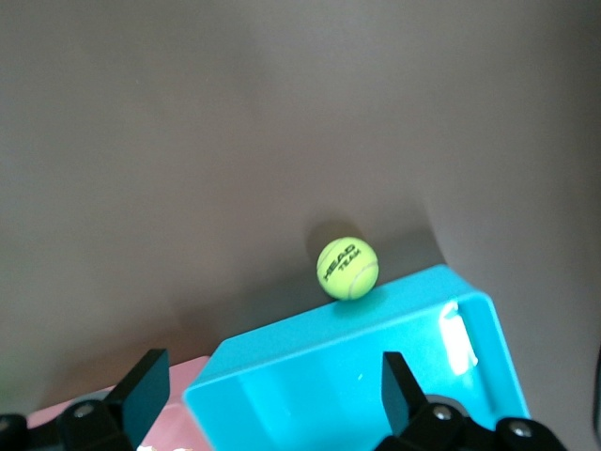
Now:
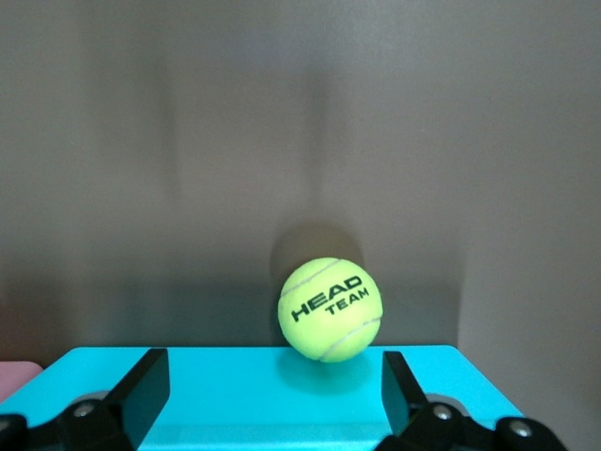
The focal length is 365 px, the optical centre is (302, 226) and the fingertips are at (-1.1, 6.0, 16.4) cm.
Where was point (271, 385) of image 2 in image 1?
[332, 321]
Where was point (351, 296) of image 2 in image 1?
[350, 256]
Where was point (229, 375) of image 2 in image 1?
[307, 324]
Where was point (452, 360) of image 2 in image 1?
[439, 271]
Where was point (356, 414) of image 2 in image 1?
[381, 314]
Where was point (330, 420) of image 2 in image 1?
[367, 322]
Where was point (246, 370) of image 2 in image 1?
[316, 319]
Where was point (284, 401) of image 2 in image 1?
[340, 325]
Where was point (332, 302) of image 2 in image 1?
[340, 263]
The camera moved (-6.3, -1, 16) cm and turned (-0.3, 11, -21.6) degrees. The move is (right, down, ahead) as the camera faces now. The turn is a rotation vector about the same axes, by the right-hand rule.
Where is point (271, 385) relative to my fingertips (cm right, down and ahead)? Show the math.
Same point in image 1: (332, 321)
Lens distortion: small
Without the rotation = (332, 321) rotated by (0.3, -11, 21.6) degrees = (226, 311)
Shift in y = 311 - 385 = -74 px
Pixels from centre = 311 - 226 = 85 px
Depth = (focal length · move down - pixels from centre · move ahead) / shift = (365 · (-1) - 85 · 16) / (-74) = (-365 - 1360) / (-74) = -1725 / (-74) = 23.3 cm
Right of the camera = (x - centre x) · depth / focal length = (271 - 302) · 23.3 / 365 = -2.0 cm
Down from the camera = (y - centre y) · depth / focal length = (385 - 226) · 23.3 / 365 = 10.1 cm
From the fingertips = (right, down, depth) - fingertips = (-2.0, 10.1, 23.3) - (-1.1, 6.0, 16.4) = (-0.9, 4.1, 6.9) cm
Would closing now pinch that exact spot? no
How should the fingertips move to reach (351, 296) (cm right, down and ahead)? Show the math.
Same point in image 1: (350, 256)
Lens distortion: small
Without the rotation = (350, 256) rotated by (0.3, -11, 21.6) degrees = (267, 256)
Shift in x = 267 - 351 = -84 px
Pixels from centre = 267 - 302 = -35 px
Depth = (focal length · move right - pixels from centre · move ahead) / shift = (365 · (-6.3) - (-35) · 16) / (-84) = (-2299.5 - (-560)) / (-84) = -1739.5 / (-84) = 20.7 cm
Right of the camera = (x - centre x) · depth / focal length = (351 - 302) · 20.7 / 365 = 2.8 cm
Down from the camera = (y - centre y) · depth / focal length = (296 - 226) · 20.7 / 365 = 4.0 cm
From the fingertips = (right, down, depth) - fingertips = (2.8, 4.0, 20.7) - (-1.1, 6.0, 16.4) = (3.9, -2.0, 4.3) cm
Would closing now pinch that exact spot? no
